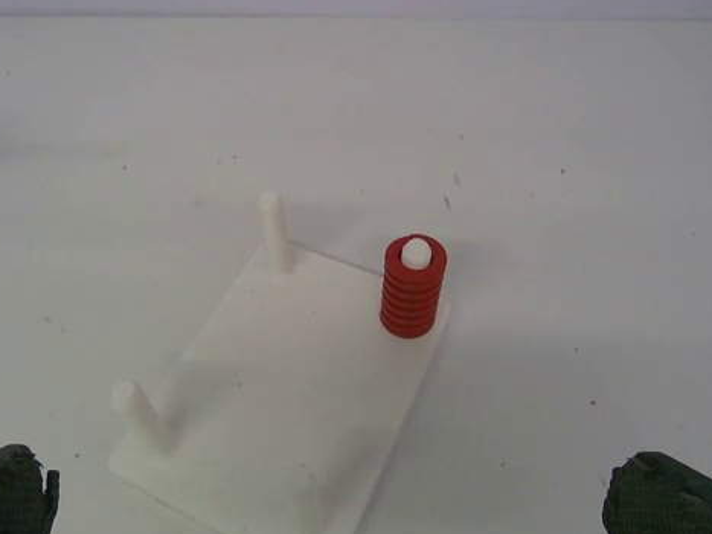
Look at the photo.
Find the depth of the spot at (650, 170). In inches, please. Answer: 16.7 inches.
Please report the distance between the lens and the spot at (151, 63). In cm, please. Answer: 51.3 centimeters.
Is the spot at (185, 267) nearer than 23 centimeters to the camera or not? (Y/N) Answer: N.
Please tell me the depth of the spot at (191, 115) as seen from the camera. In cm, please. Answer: 46.6 centimeters.
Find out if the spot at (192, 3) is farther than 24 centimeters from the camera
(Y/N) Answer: Y.
